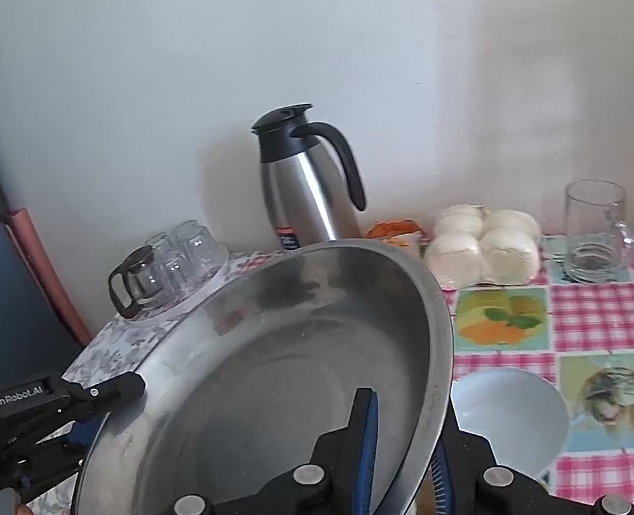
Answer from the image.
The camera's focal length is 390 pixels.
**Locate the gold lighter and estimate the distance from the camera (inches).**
Not found

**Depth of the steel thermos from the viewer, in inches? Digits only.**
21.2

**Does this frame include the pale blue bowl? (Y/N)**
Y

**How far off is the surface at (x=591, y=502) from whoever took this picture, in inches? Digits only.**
7.9

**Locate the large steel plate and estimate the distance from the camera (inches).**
(x=263, y=397), 7.8 inches

